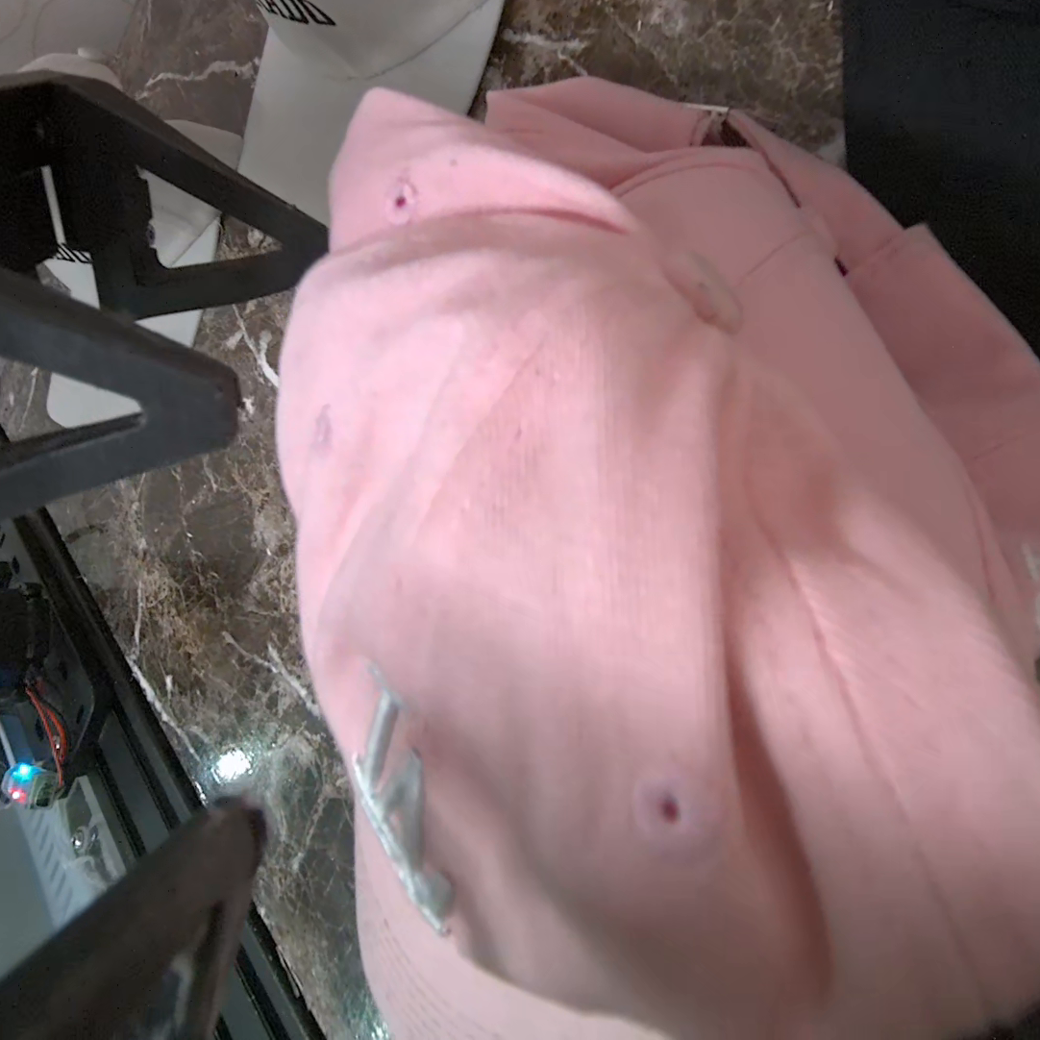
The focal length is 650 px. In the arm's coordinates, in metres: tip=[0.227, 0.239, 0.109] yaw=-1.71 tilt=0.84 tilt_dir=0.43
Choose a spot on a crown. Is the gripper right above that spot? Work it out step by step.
Crown: at (647, 535)
Where the gripper would land: (760, 729)
Offset right in the image ≈ 0.023 m (measured parallel to the ground, though from here the point appears left of the landing spot)
Offset up in the image ≈ 0.038 m
Image right, in the arm's axes = (cos(yaw), sin(yaw)) = (cos(-1.71), sin(-1.71)) = (-0.139, -0.990)
Image up, in the arm's axes = (-sin(yaw), cos(yaw)) = (0.990, -0.139)
Move = offset right × image right + offset up × image up = 0.023 × (-0.139, -0.990) + 0.038 × (0.990, -0.139) = (0.034, -0.028) m
New position = tip + move = (0.227, 0.239) + (0.034, -0.028) = (0.261, 0.211) m
Length of the move = √(0.034² + (-0.028)²) = 0.044 m
Lined up (within 0.02 m)? 0.044 ≥ 0.02, so no
